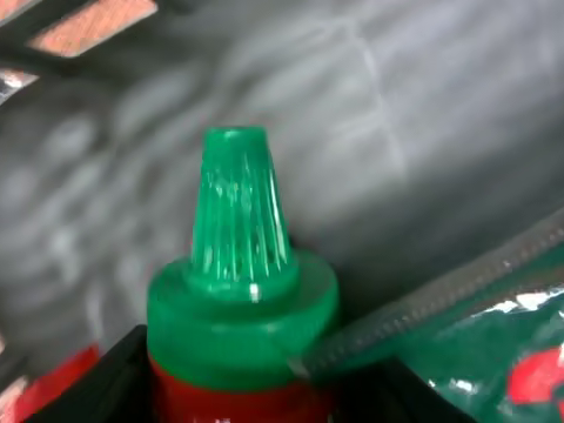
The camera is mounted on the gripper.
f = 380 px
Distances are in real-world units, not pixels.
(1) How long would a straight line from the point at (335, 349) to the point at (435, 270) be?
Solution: about 63 millimetres
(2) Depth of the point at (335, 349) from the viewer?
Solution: about 70 millimetres
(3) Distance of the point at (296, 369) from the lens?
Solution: about 70 millimetres
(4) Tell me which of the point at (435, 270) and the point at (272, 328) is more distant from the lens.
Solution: the point at (435, 270)
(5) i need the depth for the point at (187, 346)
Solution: about 69 millimetres
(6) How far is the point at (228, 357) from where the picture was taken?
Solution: about 68 millimetres
